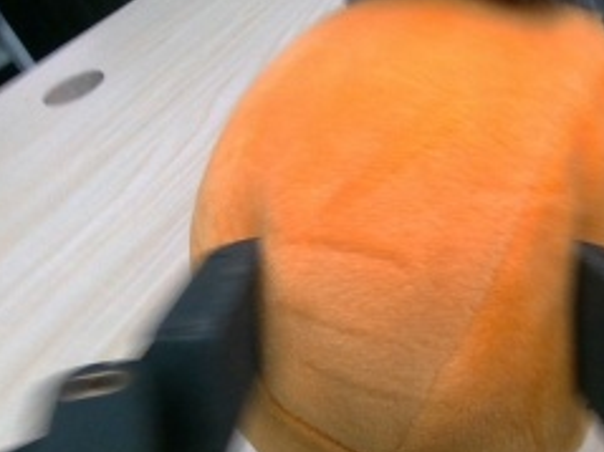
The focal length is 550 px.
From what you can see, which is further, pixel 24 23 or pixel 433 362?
pixel 24 23

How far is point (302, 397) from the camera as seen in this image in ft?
0.280

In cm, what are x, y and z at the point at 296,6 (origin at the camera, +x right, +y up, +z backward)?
(-0.3, 17.5, -44.5)

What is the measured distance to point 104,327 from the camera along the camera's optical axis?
245mm

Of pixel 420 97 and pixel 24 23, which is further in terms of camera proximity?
pixel 24 23

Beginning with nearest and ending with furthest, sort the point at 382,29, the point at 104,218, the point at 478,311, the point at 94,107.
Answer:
the point at 478,311 < the point at 382,29 < the point at 104,218 < the point at 94,107

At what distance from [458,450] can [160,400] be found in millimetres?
44

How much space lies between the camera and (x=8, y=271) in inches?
11.67

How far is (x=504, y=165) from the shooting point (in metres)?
0.091

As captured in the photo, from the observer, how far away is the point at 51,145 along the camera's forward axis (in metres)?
0.388

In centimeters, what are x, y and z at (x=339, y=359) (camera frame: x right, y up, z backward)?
(0.6, -2.0, -8.2)

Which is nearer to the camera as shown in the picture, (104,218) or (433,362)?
(433,362)

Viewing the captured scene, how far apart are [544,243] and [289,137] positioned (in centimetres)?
4.5

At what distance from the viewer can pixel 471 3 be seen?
11.5cm

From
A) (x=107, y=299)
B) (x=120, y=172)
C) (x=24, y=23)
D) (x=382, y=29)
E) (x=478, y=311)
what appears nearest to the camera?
(x=478, y=311)

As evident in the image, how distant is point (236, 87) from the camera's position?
37.4cm

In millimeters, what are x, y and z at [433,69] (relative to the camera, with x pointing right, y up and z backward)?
(25, 30, -104)

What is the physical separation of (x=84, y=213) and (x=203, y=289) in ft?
0.846

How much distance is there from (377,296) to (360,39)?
4.9 centimetres

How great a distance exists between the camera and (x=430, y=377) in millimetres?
77

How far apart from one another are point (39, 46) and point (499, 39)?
2.069 m

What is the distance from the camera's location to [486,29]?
0.109m
